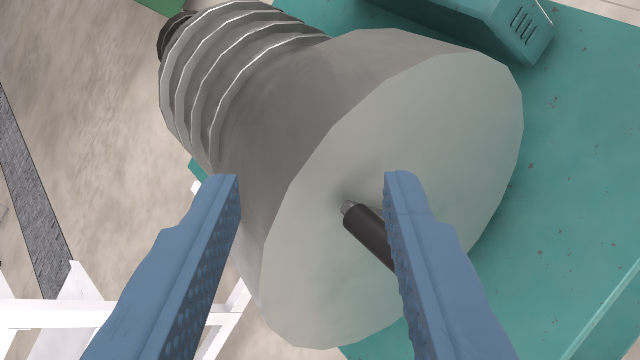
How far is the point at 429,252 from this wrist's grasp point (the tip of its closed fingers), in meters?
0.061

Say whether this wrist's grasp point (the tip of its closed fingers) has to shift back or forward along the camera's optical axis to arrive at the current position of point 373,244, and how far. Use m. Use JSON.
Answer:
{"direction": "forward", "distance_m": 0.181}

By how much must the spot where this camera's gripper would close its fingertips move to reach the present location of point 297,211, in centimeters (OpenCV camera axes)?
(-1.5, 2.0, 21.4)

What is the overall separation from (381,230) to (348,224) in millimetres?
29

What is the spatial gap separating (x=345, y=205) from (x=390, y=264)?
0.226ft

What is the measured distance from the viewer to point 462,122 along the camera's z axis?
17.94 inches

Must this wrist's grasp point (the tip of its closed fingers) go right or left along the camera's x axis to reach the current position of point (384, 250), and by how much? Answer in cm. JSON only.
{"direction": "right", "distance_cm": 4.8}

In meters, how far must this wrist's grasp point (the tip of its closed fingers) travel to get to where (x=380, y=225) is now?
0.193

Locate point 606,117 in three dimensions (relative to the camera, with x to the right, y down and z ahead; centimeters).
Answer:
(32.4, -7.1, 55.3)

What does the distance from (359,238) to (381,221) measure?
2.1cm

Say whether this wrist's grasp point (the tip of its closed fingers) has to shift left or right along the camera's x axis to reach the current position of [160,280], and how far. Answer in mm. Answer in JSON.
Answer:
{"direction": "left", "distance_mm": 32}

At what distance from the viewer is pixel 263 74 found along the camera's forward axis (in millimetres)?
510

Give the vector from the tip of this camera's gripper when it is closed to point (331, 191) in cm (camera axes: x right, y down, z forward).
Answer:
(1.2, 0.4, 22.6)

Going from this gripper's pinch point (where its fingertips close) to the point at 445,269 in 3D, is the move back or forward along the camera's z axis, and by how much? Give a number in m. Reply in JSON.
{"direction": "back", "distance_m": 0.060}

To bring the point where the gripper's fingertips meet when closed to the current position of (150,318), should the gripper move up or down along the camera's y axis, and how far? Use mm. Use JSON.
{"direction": "down", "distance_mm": 22}

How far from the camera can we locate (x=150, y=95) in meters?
2.859

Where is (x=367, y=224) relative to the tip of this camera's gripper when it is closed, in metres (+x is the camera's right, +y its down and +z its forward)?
(0.038, 0.027, 0.188)

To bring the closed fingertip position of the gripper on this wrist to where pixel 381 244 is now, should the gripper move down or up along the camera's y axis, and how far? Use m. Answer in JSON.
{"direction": "down", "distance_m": 0.040}

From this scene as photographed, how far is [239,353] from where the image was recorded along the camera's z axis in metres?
1.934

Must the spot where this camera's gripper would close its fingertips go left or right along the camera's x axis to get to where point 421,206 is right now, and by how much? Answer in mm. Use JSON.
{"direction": "right", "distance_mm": 32}
